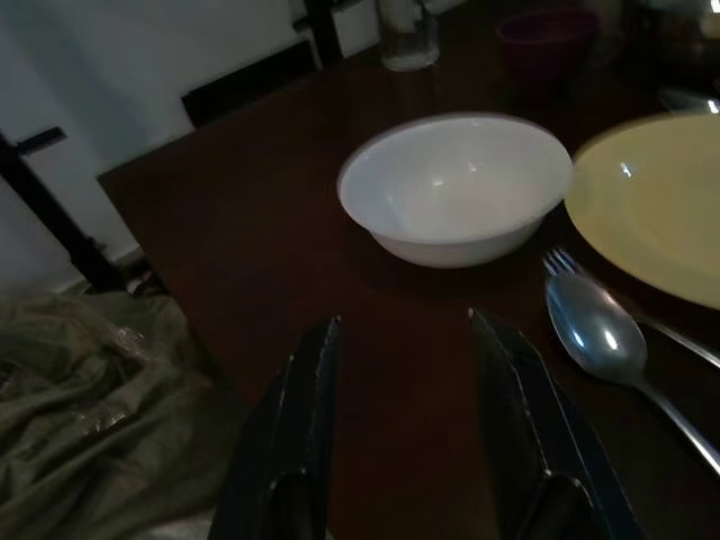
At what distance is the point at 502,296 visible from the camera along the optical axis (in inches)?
10.78

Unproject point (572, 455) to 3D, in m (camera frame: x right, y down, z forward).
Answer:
(0.030, 0.027, 0.067)

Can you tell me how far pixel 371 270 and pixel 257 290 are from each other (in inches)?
3.33

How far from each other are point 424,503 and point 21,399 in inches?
25.56

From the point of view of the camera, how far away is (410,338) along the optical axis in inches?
10.62

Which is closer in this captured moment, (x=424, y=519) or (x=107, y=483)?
(x=424, y=519)

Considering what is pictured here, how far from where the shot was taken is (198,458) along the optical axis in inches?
26.47

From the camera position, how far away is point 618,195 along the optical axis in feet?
1.012

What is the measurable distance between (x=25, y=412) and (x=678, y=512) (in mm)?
728

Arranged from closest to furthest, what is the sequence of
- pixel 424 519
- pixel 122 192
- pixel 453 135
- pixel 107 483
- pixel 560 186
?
pixel 424 519, pixel 560 186, pixel 453 135, pixel 122 192, pixel 107 483

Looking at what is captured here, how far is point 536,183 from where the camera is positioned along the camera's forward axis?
0.308m

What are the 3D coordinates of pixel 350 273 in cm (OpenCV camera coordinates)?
(-1.2, 0.3, 31.9)

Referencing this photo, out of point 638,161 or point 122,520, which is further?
point 122,520

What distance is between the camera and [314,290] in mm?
315

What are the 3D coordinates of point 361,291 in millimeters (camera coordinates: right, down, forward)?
(-4, 15, 304)

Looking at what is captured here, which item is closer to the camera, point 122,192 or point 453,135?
point 453,135

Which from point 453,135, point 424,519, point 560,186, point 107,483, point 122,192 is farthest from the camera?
point 107,483

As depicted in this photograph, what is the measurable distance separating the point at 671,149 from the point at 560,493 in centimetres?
35.1

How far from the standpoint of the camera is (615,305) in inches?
9.58

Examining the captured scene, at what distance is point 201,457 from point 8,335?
14.27 inches

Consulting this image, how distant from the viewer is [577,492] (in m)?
0.064

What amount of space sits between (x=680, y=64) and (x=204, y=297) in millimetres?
459

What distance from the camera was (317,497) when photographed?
72mm
